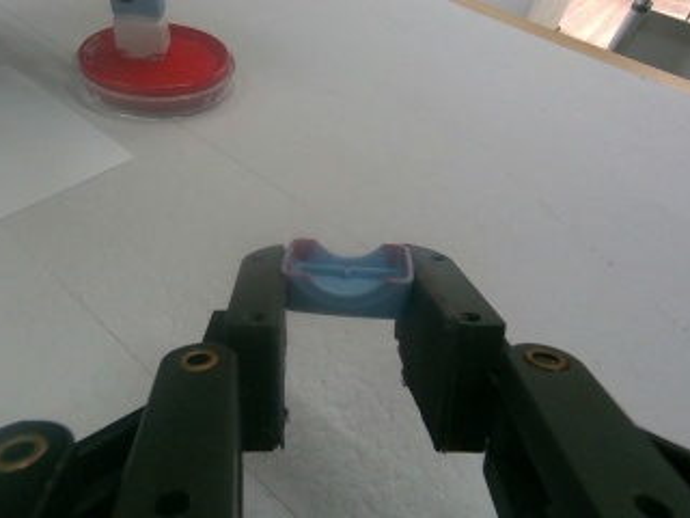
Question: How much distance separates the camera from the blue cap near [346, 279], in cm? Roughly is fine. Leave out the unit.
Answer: 8

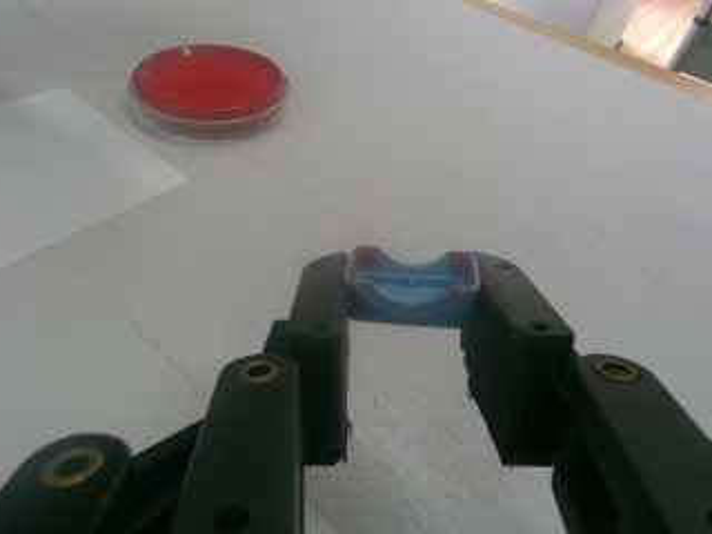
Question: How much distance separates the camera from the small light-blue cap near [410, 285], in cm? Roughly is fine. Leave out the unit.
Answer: 8

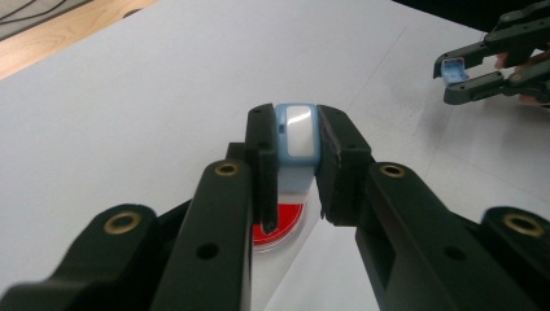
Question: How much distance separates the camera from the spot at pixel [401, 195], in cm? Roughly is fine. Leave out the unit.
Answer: 7

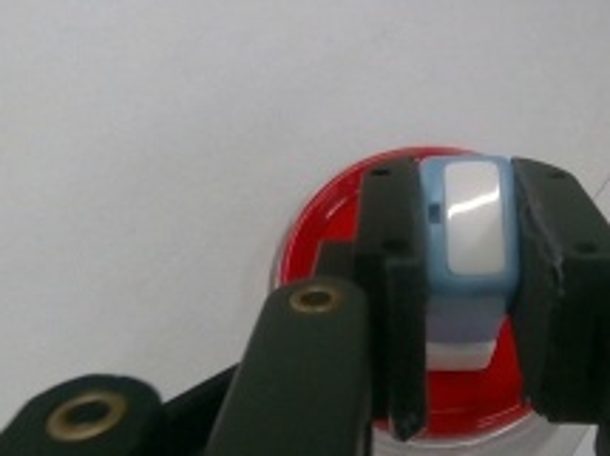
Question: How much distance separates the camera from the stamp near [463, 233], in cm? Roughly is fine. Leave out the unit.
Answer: 10

